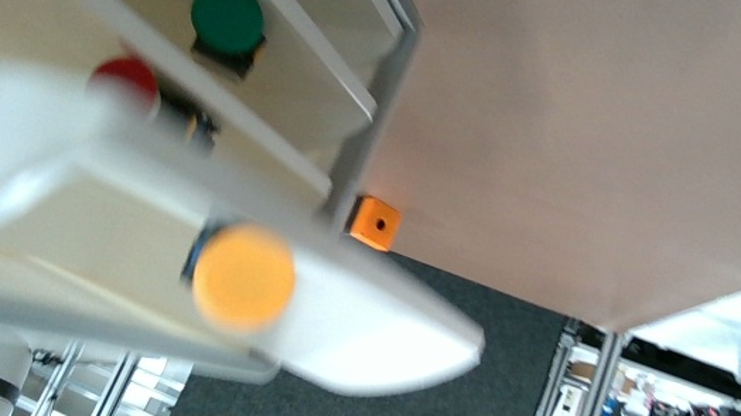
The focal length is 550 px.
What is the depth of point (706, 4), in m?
0.31
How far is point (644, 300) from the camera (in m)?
1.01
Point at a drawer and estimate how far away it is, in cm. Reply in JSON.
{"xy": [361, 348], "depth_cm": 30.1}
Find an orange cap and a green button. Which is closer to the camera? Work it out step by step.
Orange cap: pixel (242, 279), depth ≈ 21.3 cm
Green button: pixel (228, 14), depth ≈ 30.8 cm
Comparison: 21.3 < 30.8
Closer to the camera: orange cap
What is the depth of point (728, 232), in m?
0.58
